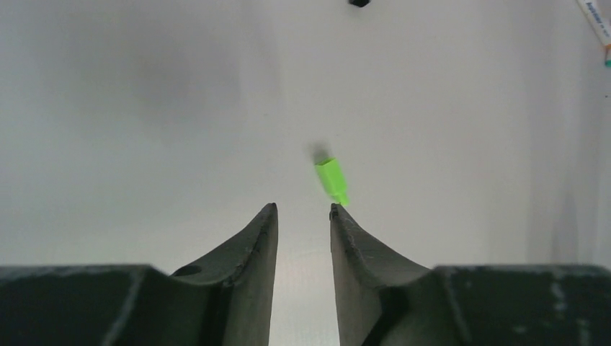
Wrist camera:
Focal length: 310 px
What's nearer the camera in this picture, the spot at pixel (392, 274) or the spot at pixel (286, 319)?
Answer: The spot at pixel (392, 274).
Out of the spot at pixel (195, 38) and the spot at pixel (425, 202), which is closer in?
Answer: The spot at pixel (195, 38).
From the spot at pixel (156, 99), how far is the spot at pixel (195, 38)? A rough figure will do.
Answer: About 4 cm.
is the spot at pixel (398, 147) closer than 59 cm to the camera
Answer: Yes.
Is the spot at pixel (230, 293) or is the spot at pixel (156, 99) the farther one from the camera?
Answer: The spot at pixel (156, 99).
